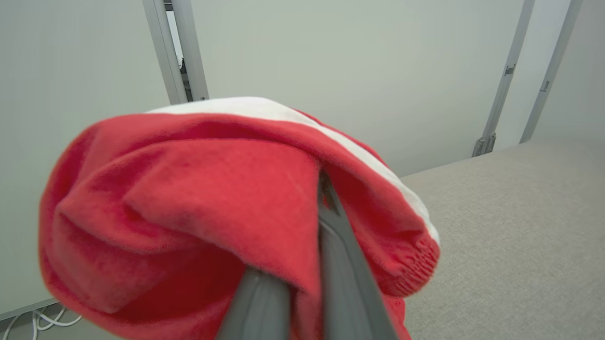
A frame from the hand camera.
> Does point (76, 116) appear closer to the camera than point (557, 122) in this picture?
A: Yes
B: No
A
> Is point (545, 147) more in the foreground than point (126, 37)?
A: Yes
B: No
B
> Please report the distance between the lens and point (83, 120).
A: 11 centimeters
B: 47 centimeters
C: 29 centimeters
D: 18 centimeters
B
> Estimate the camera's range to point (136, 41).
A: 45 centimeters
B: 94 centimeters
A
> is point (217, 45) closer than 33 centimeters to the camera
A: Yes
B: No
B
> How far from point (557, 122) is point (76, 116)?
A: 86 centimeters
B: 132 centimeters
B
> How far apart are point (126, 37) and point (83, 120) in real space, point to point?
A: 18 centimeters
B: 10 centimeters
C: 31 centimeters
A
